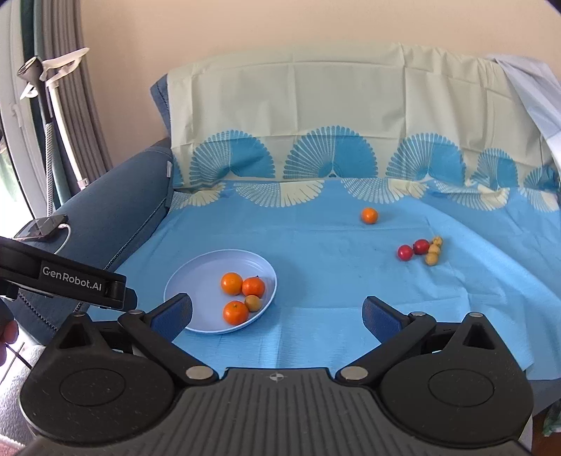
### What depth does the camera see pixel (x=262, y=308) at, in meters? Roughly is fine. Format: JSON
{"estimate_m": 0.39}

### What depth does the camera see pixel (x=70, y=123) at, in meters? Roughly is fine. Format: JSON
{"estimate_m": 0.72}

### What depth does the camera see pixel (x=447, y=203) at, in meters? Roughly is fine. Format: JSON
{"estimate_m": 0.59}

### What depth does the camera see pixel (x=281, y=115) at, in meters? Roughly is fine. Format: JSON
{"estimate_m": 0.67}

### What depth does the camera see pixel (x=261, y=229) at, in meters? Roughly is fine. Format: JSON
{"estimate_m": 0.59}

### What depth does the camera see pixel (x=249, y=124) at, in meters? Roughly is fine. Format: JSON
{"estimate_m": 0.69}

